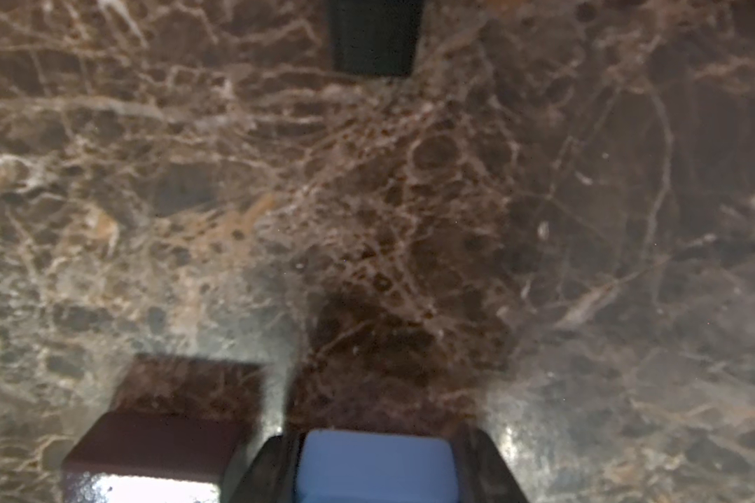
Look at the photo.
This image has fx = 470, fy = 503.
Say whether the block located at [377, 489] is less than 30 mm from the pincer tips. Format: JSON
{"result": true}
